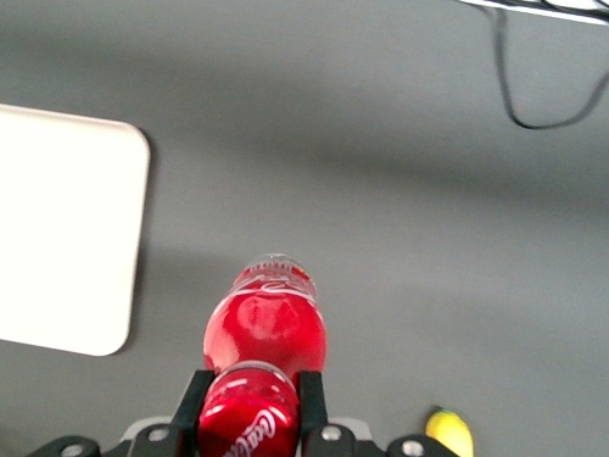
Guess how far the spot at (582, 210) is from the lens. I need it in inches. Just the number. 20.8
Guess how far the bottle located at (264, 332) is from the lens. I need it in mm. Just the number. 158
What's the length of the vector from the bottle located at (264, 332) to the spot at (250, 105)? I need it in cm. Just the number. 39.1
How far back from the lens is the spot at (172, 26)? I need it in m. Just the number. 0.499
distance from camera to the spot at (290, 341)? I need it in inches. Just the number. 6.3
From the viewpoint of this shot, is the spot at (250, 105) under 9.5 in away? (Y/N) N.
